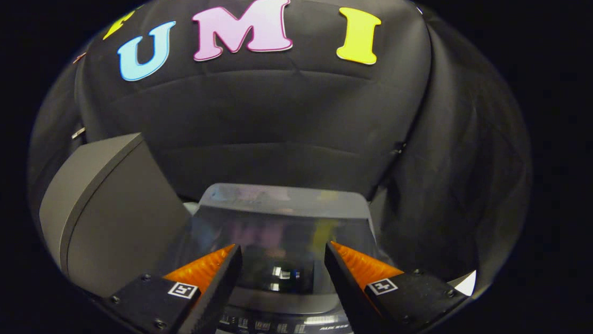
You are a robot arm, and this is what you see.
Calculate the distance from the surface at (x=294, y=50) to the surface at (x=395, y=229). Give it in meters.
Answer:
about 1.019 metres
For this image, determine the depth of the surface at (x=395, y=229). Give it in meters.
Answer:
about 0.775 metres
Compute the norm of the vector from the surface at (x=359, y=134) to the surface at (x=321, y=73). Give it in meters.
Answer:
about 0.322 metres
